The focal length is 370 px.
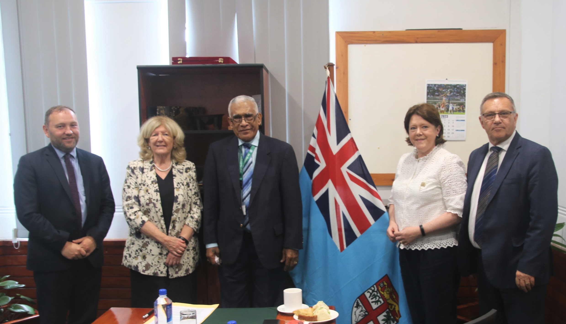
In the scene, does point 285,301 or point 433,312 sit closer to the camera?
point 285,301

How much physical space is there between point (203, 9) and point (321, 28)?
0.91 meters

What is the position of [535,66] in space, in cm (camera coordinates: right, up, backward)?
(183, 69, -272)

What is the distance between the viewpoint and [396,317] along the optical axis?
88.9 inches

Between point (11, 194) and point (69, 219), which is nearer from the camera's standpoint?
point (69, 219)

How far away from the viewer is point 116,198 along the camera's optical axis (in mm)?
3045

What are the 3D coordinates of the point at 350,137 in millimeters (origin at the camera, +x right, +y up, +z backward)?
(444, 160, -2461)

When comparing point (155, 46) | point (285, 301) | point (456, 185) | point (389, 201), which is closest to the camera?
point (285, 301)

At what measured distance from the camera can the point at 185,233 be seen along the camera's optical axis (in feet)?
7.34

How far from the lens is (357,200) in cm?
241

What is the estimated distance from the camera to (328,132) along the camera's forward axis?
251cm

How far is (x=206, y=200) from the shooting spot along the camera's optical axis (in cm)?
224

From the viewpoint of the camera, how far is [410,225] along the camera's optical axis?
206 centimetres

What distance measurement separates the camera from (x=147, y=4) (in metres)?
2.97

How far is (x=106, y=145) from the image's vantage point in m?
3.02

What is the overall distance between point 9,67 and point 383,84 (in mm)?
2857

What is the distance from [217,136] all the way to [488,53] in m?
2.14

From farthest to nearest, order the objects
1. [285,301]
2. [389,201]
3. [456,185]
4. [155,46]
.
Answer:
1. [155,46]
2. [389,201]
3. [456,185]
4. [285,301]

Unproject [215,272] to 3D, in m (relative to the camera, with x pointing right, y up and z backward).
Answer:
(-0.49, -0.81, -2.72)

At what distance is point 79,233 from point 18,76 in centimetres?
149

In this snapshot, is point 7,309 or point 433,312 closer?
point 433,312

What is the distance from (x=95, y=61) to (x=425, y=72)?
8.48 feet

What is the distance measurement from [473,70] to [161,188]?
2394 millimetres
